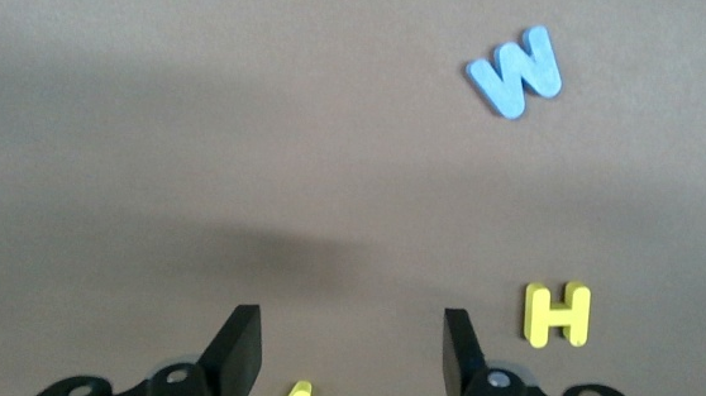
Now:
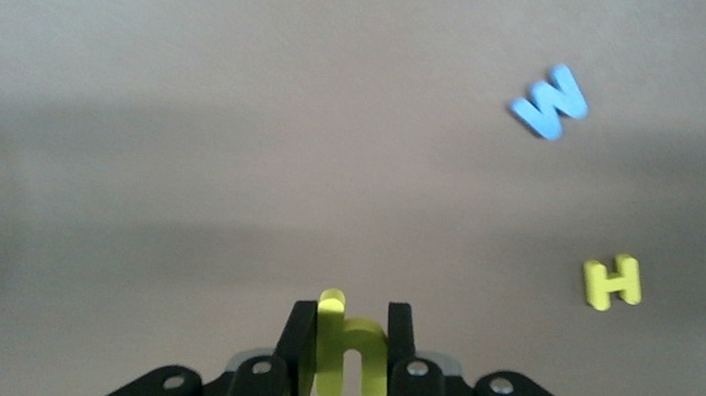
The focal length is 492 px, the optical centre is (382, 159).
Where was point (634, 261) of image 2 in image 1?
[587, 292]
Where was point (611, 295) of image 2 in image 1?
[552, 330]
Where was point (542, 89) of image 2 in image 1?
[510, 52]
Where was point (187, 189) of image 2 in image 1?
[22, 97]
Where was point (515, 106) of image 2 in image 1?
[473, 69]
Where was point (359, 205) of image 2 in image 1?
[252, 160]
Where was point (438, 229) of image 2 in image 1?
[349, 210]
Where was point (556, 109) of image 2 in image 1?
[522, 80]
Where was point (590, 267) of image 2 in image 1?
[533, 291]
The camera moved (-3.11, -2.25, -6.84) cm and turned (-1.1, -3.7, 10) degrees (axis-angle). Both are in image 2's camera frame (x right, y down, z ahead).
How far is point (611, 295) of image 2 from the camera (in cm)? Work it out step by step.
In image 1: (552, 330)
Lens distortion: small
With the camera's turn undone = (552, 330) rotated by (1.1, 3.7, -10) degrees = (614, 288)
Shift in y = 288 - 295 = -7 px, too small to triangulate
Estimated depth ≈ 31.5 cm
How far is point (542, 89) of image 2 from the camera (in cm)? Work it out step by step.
In image 1: (510, 52)
Lens distortion: small
With the camera's turn undone = (510, 52) rotated by (1.1, 3.7, -10) degrees = (523, 16)
Shift in y = 16 - 89 = -73 px
Pixels from centre = 16 - 159 = -143 px
Depth = (focal length × move down - pixels from centre × move ahead) / shift = (492 × (-2.25) - (-143) × (-6.84)) / (-73) = (-1107 - 978.12) / (-73) = -2085.12 / (-73) = 28.6 cm
